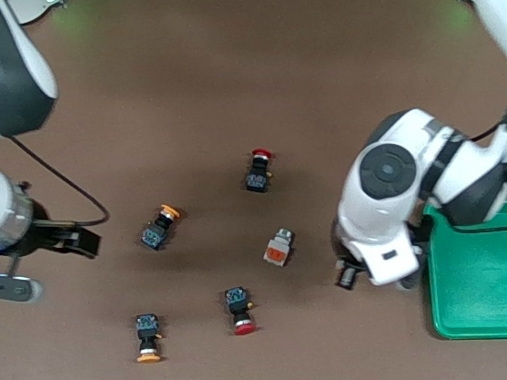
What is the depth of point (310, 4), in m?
1.277
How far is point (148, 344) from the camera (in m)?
1.018
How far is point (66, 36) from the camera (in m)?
1.271
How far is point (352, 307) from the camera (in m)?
1.060
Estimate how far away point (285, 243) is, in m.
1.079
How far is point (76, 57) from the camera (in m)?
1.252
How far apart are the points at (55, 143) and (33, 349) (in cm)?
40.0
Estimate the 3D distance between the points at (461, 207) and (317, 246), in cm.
40.2
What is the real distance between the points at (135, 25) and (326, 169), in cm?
52.4
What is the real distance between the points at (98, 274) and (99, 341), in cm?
12.0
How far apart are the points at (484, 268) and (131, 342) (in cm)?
64.7
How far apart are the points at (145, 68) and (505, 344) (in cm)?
87.1
